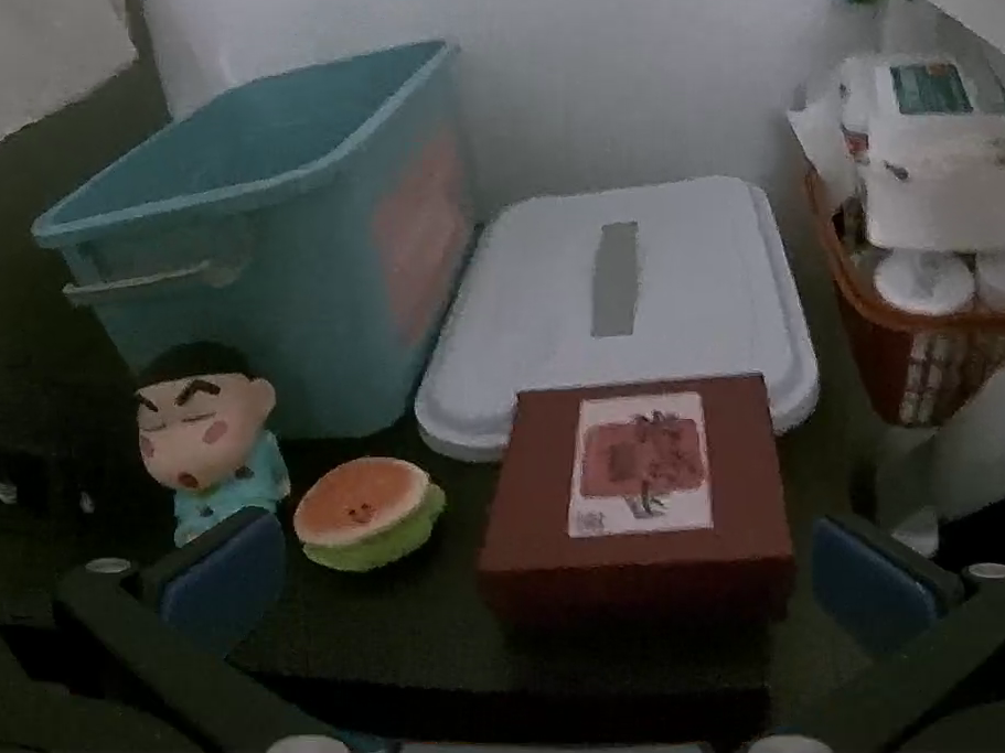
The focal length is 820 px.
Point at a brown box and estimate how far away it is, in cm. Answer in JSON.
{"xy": [719, 560], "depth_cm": 25.2}
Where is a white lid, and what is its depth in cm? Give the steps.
Position in the image: (659, 281)
Edges: (442, 335), (798, 299)
Span in the image = sqrt((798 - 442)**2 + (335 - 299)**2) = 358 px
Real span ~ 19.6 cm
Depth = focal length * real span / span in the image = 820 * 19.6 / 358 = 44.9 cm
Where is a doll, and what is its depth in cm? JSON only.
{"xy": [205, 406], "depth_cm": 33.8}
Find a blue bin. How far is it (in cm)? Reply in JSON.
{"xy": [297, 222], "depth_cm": 34.2}
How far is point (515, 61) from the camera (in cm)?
61.6
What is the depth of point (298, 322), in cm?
37.3
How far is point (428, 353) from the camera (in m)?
0.458
